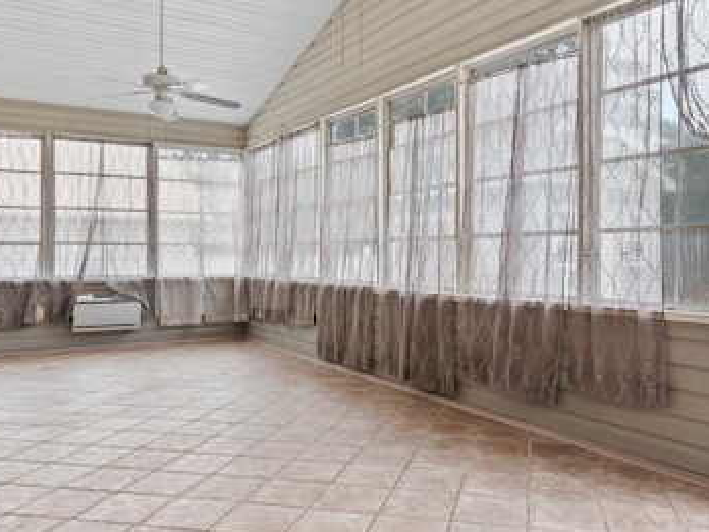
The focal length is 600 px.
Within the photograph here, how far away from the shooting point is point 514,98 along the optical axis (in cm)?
406

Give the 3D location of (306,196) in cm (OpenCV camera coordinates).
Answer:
(-53, -79, 690)

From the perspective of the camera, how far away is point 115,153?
8061mm

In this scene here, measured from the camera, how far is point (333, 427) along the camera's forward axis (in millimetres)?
4216

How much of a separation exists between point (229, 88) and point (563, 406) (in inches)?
228

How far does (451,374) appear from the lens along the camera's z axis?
4.65 meters

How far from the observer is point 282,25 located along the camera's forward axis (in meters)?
6.61

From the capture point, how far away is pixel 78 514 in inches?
113

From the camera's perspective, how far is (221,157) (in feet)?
28.2

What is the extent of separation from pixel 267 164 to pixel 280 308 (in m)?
1.96

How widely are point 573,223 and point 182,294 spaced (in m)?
5.95

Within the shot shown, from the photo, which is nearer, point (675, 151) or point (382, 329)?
point (675, 151)

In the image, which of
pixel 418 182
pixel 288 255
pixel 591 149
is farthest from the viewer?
pixel 288 255

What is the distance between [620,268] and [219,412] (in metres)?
3.10

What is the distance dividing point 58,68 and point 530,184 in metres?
5.73

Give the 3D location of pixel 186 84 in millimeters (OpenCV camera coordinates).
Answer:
(-1373, -1501, 5064)

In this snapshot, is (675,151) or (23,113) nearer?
(675,151)

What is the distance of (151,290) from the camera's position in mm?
8153

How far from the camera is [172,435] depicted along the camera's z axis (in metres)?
4.10

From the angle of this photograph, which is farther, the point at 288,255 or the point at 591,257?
the point at 288,255

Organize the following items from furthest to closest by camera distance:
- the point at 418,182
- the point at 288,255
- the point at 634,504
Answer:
1. the point at 288,255
2. the point at 418,182
3. the point at 634,504

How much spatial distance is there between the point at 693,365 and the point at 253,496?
2.38 m

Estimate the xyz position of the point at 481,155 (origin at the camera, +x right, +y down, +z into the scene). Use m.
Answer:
(0.95, -0.81, 4.35)
